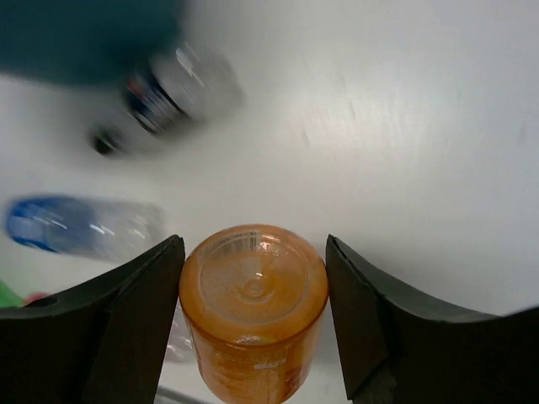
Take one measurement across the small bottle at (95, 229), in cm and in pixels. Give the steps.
Actual size ≈ 17.8 cm
Endpoints: (5, 221), (161, 236)
Apparent size = √((161 − 5)² + (236 − 221)²) = 157 px
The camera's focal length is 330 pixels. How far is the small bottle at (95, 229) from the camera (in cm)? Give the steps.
Distance = focal length × actual size ÷ apparent size = 330 × 17.8 ÷ 157 = 37.4 cm
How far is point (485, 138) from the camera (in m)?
0.259
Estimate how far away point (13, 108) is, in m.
0.439
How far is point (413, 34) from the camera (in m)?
0.273
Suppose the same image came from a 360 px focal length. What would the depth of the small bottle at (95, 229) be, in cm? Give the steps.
Distance = focal length × actual size ÷ apparent size = 360 × 17.8 ÷ 157 = 40.8 cm
